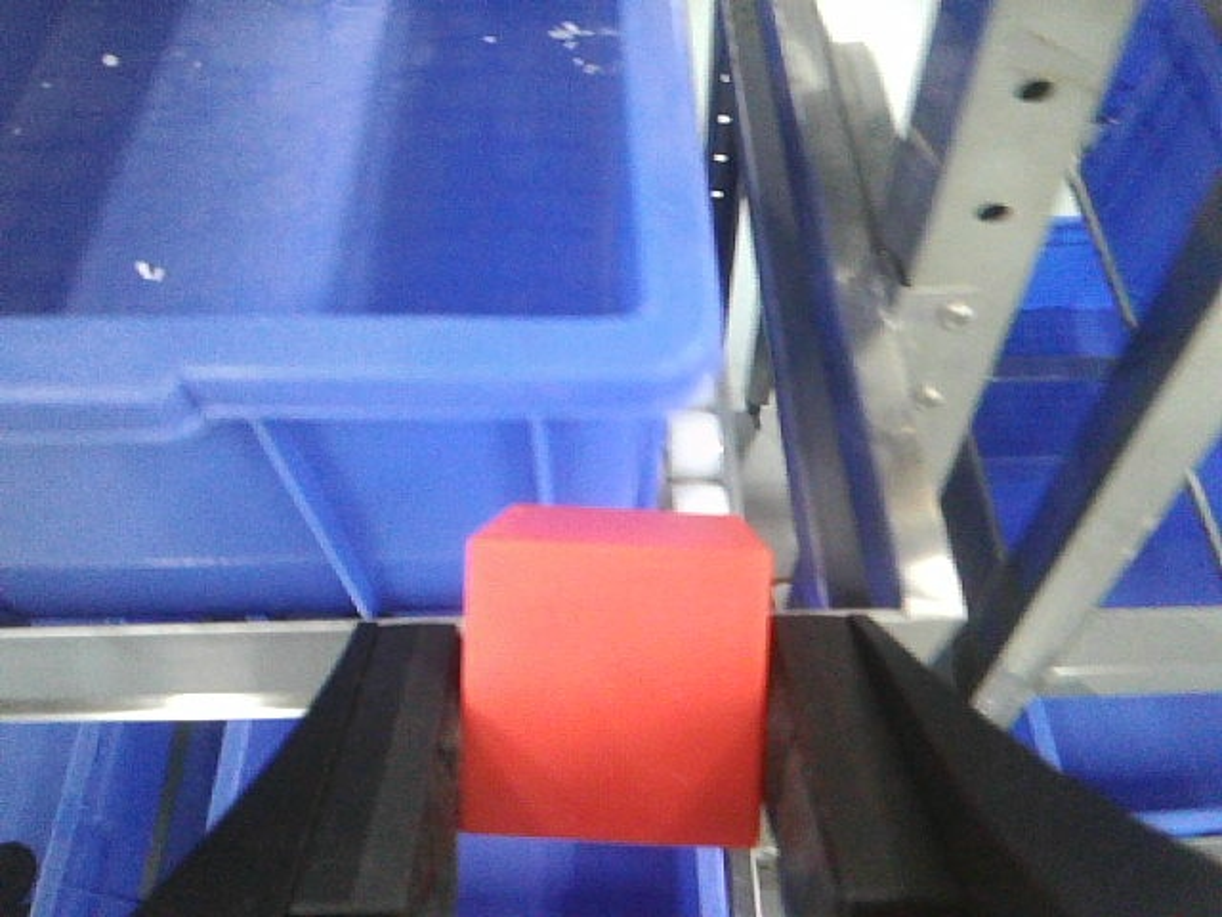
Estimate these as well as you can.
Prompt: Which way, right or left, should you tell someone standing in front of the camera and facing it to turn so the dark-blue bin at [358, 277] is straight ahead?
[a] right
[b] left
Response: [a]

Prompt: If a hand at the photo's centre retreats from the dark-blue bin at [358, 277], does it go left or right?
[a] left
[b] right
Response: [b]

